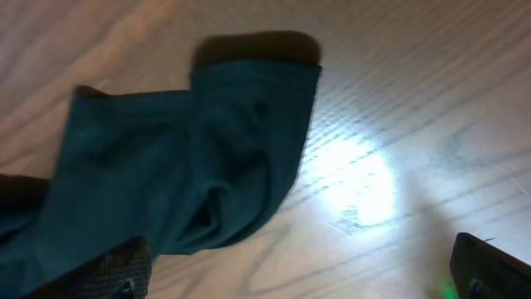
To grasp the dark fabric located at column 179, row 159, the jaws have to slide left.
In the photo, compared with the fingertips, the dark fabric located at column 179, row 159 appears higher.
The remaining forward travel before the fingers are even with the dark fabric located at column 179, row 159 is 13.5 centimeters.
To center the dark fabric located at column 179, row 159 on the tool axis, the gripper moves 9.1 centimeters left and 3.4 centimeters down.
